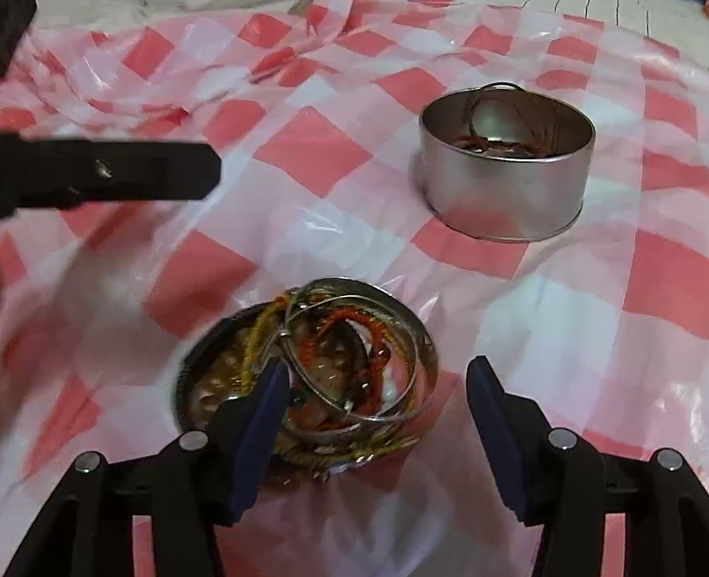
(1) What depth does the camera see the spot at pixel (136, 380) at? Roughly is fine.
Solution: ~15 centimetres.
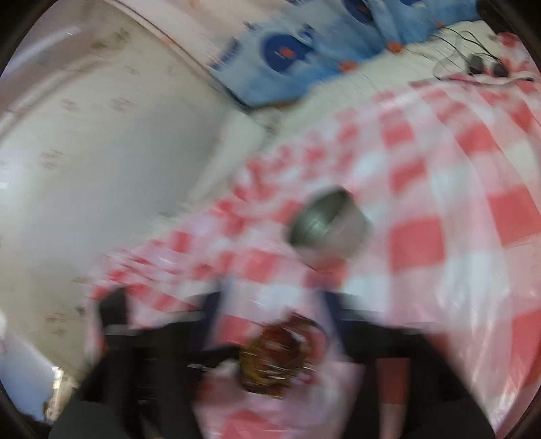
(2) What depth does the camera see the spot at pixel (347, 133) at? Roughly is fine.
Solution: ~41 centimetres.
